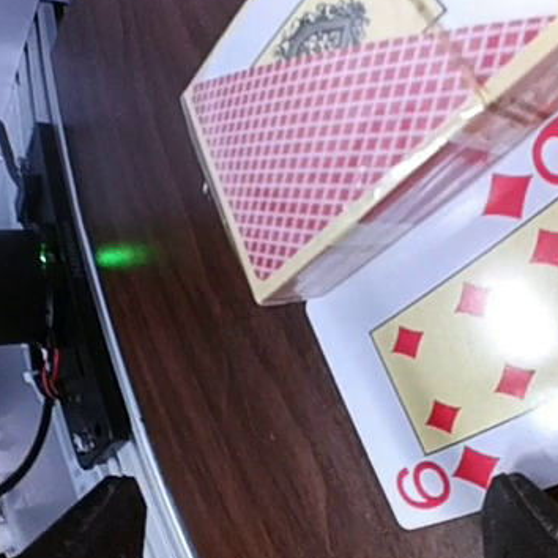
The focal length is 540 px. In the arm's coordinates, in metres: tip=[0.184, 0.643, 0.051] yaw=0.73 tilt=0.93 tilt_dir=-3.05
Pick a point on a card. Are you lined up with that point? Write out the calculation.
Card: at (555, 323)
Going straight down, the gripper lands at: (408, 470)
Error right in the image: about 0.034 m
Error up in the image: about 0.035 m
Image right, in the arm's axes = (cos(yaw), sin(yaw)) = (cos(0.73), sin(0.73)) = (0.745, 0.667)
Image up, in the arm's axes = (-sin(yaw), cos(yaw)) = (-0.667, 0.745)
Move = error right * image right + error up * image up = 0.034 * (0.745, 0.667) + 0.035 * (-0.667, 0.745) = (0.002, 0.049) m
New position = tip + move = (0.184, 0.643) + (0.002, 0.049) = (0.186, 0.692) m
Length of the move = sqrt(0.002^2 + 0.049^2) = 0.049 m
Lined up (within 0.02 m)? 0.049 >= 0.02, so no
